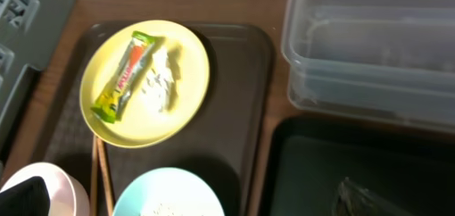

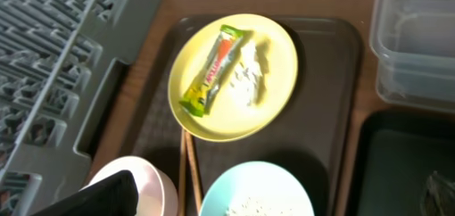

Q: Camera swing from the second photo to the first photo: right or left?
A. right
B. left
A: A. right
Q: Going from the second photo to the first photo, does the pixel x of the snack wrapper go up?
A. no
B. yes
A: A. no
